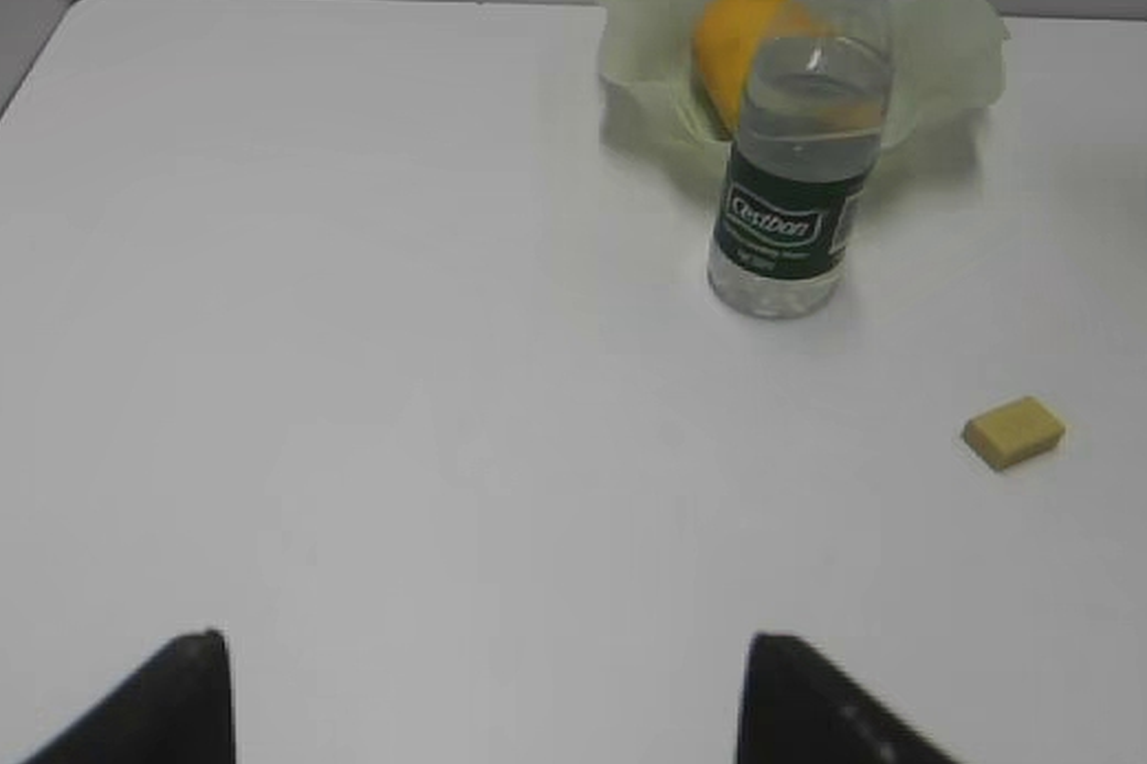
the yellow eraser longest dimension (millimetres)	33
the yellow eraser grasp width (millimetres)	23
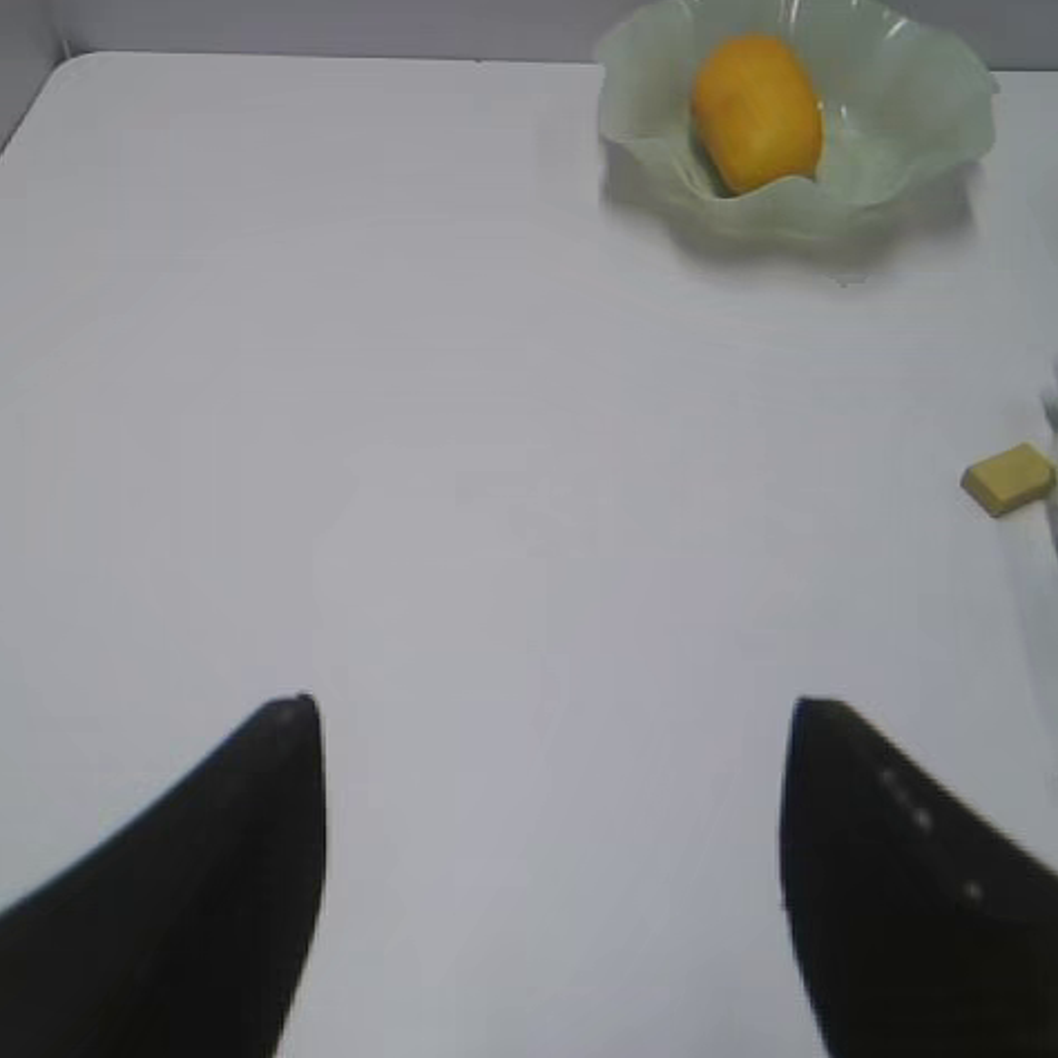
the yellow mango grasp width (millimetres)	63
